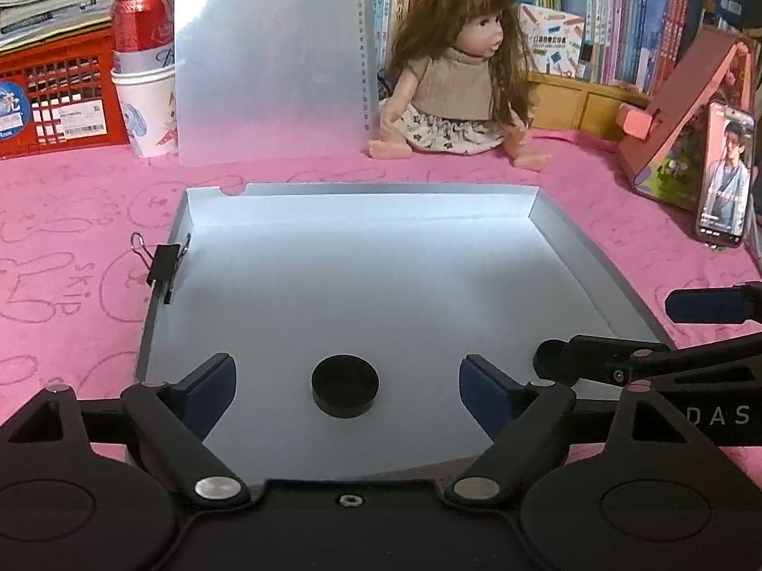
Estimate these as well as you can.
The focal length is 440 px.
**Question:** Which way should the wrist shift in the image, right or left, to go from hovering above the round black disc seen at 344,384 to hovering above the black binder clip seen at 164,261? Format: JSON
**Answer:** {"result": "left"}

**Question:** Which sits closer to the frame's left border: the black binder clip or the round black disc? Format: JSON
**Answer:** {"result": "the black binder clip"}

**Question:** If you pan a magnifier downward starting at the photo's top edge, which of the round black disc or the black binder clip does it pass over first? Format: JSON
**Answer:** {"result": "the black binder clip"}

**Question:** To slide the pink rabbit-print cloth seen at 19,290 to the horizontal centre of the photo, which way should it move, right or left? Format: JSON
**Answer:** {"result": "right"}

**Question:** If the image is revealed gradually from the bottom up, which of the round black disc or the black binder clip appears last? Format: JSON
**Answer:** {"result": "the black binder clip"}

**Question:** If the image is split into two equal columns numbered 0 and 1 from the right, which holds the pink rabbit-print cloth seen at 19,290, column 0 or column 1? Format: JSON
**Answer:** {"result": "column 1"}

